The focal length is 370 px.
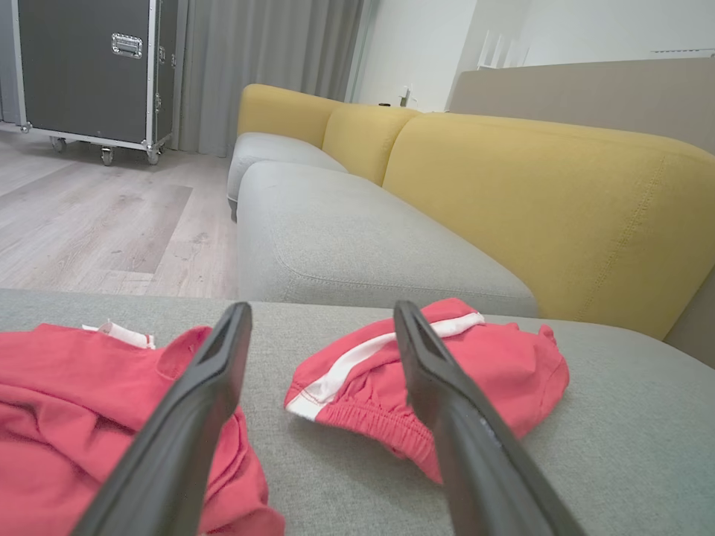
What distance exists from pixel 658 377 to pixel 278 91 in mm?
2611

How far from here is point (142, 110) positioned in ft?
6.65

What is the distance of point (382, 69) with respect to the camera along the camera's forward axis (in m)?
2.60

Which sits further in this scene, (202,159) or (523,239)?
(202,159)

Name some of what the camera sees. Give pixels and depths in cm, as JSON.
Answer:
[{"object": "shorts", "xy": [513, 371], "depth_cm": 29.1}, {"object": "black wheeled case", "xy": [81, 67], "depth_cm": 184.1}]

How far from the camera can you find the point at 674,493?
10.54 inches

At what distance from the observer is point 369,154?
5.854ft

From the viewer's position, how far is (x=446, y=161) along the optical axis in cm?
123.5

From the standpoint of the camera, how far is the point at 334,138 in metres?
2.38

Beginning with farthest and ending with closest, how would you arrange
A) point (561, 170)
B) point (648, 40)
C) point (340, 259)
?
point (648, 40) > point (561, 170) > point (340, 259)

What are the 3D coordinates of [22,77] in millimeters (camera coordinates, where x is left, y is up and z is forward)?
(1787, 1031, 1754)

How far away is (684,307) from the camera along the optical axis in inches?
32.23

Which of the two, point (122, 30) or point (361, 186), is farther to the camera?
point (122, 30)

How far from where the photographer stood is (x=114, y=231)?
1.29 meters

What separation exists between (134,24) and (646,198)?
2388 mm

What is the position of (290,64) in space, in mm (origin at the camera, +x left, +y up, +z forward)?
(576, 1739, 3116)

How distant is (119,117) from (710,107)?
250.2 cm

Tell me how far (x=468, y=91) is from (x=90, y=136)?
2063 millimetres
